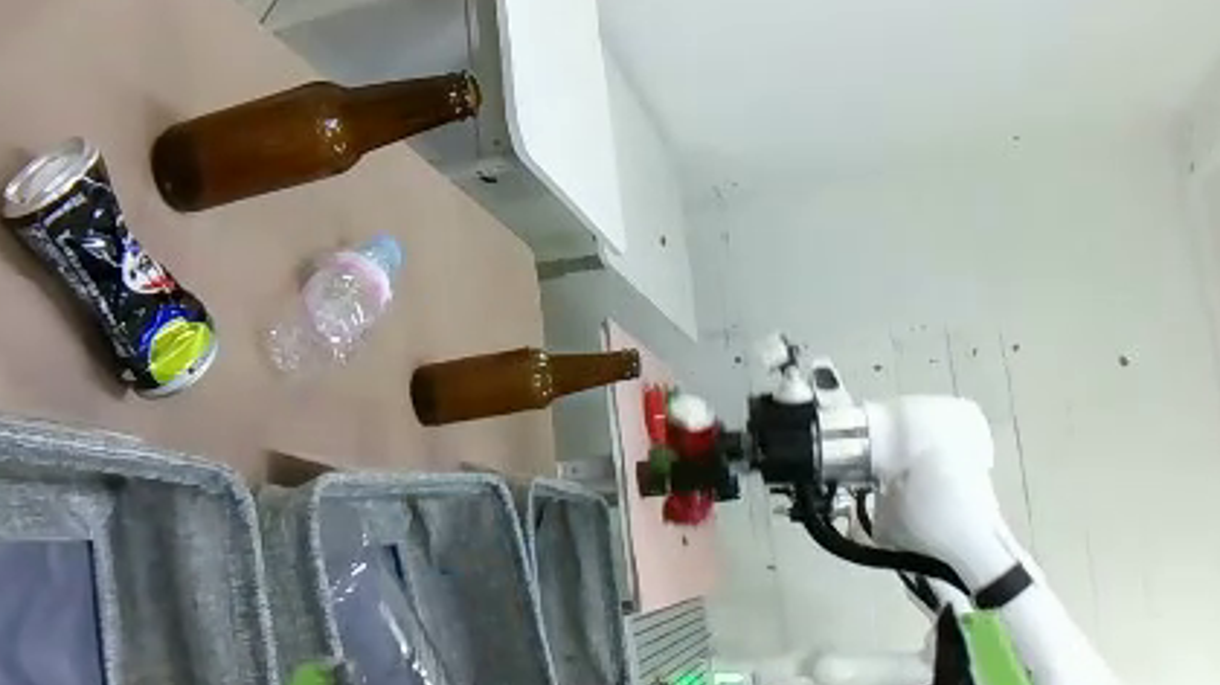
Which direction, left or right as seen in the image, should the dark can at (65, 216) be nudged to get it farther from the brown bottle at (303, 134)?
left

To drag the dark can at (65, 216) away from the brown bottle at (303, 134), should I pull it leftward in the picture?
yes

